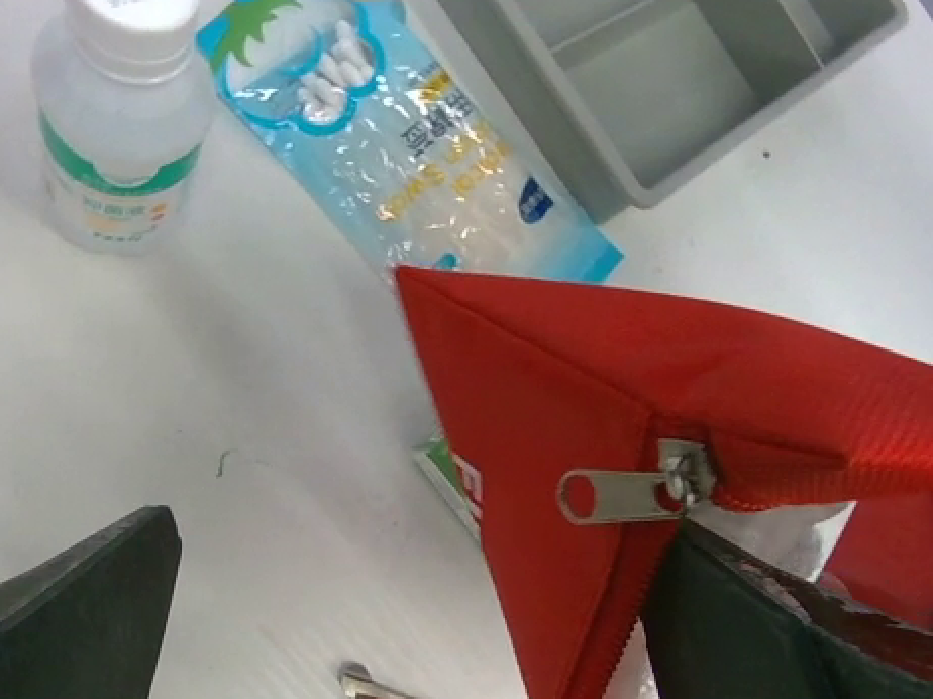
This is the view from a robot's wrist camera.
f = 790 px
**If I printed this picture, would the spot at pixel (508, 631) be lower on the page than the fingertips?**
yes

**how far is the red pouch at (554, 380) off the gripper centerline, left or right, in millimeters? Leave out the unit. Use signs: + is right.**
26

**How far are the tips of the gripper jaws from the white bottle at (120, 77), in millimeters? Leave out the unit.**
125

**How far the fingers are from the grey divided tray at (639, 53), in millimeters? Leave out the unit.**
310

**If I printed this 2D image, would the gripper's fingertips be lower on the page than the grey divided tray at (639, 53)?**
yes

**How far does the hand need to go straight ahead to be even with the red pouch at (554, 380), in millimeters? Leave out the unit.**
7

